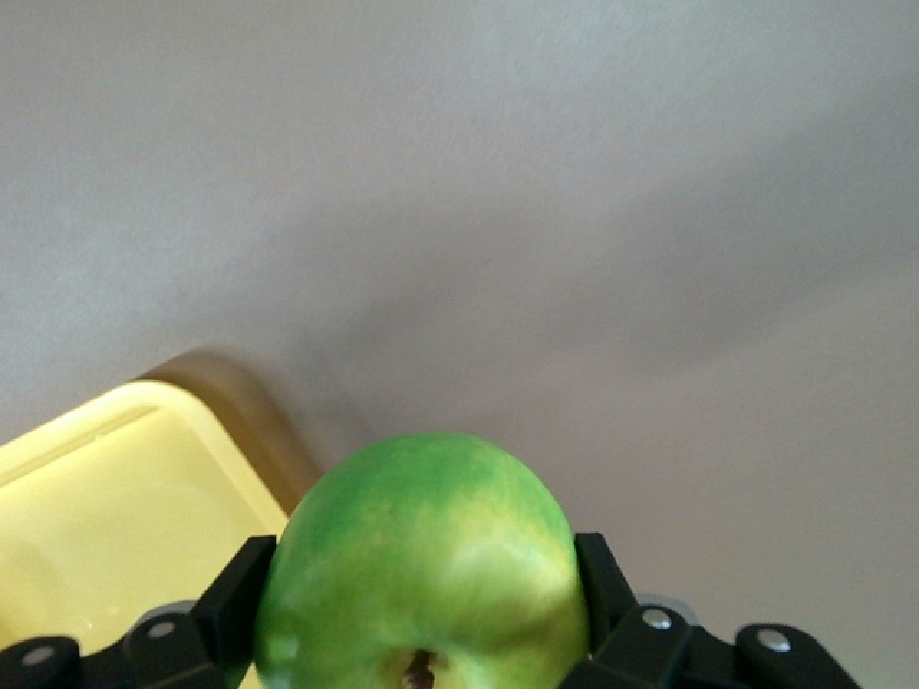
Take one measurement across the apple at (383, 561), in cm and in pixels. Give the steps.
Real size ≈ 7.0 cm
Opposite edges: (273, 561), (576, 561)
Size in the image = 576 - 273 = 303 px
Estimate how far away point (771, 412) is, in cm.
30.8
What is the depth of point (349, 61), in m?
0.253
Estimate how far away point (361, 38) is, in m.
0.250
